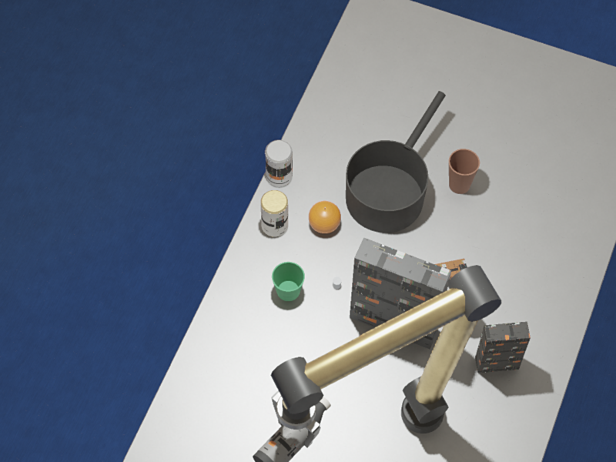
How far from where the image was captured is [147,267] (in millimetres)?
4329

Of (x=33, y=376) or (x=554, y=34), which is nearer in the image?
(x=33, y=376)

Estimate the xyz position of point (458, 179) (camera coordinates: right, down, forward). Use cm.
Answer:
(36.7, -12.7, 332.6)

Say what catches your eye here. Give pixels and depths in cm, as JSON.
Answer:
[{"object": "bottle", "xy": [288, 440], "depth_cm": 279.6}, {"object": "box", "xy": [502, 346], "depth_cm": 304.9}]

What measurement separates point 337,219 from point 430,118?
0.34m

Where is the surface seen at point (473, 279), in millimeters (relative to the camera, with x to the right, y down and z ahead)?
(316, 93, 2606)

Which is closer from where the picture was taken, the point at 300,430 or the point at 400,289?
the point at 300,430

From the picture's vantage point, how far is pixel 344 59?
3597 millimetres

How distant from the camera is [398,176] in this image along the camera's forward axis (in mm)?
3421

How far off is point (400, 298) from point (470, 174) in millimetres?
432

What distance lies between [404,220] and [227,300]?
47.1 centimetres

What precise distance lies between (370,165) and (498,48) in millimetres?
510

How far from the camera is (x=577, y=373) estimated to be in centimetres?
416.8

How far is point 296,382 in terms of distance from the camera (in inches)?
101.11

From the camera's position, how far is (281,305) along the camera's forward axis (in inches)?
128.01

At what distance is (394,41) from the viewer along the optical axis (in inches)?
142.80

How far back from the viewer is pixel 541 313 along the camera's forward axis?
10.656 ft
